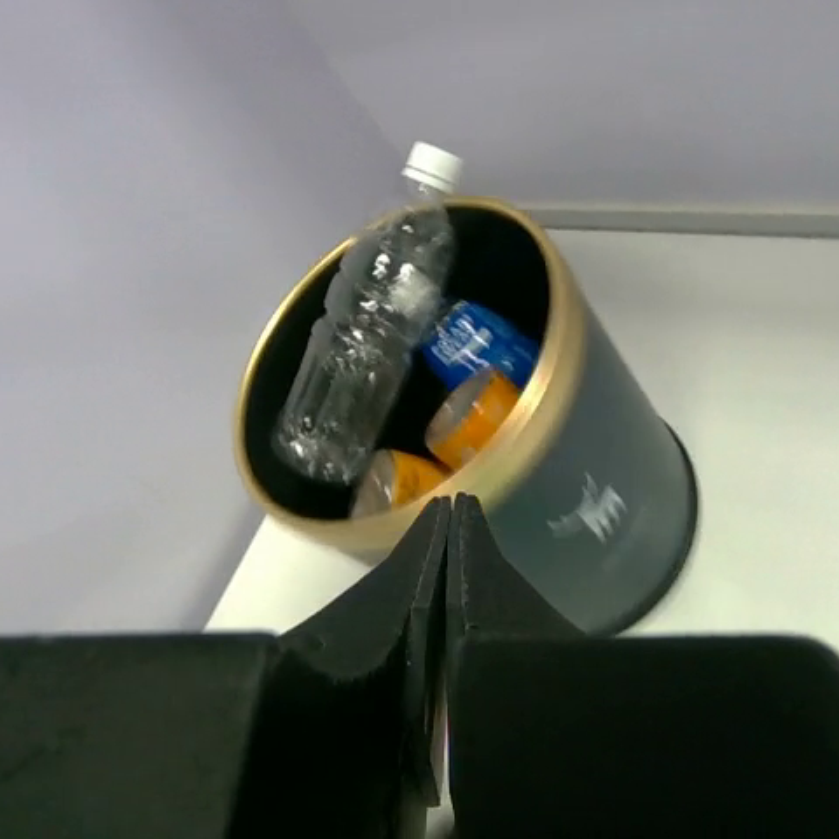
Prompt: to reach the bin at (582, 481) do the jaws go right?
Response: Yes.

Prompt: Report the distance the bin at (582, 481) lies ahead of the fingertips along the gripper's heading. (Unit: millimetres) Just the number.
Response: 141

